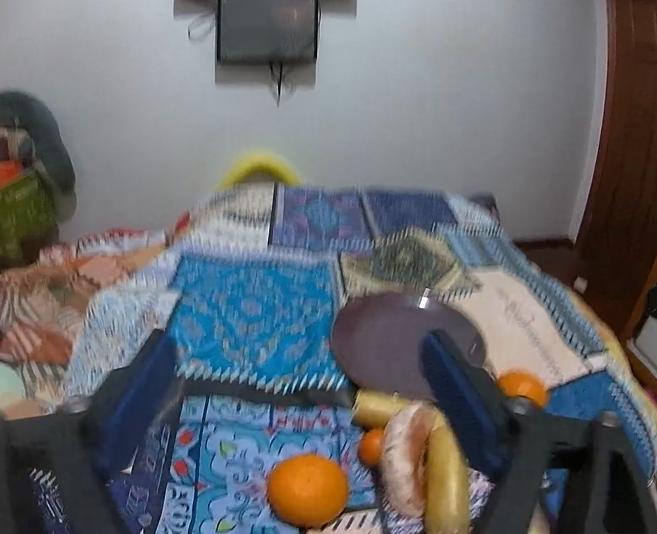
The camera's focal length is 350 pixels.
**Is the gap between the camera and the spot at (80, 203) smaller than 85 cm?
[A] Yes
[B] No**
B

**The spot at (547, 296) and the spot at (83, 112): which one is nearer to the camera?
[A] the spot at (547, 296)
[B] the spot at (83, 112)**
A

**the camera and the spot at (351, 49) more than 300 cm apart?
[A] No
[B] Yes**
A

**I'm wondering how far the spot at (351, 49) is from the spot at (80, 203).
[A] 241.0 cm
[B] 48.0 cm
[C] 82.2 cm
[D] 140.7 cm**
D

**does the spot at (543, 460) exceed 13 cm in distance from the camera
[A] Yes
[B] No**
B

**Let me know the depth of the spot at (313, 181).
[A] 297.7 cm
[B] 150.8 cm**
B

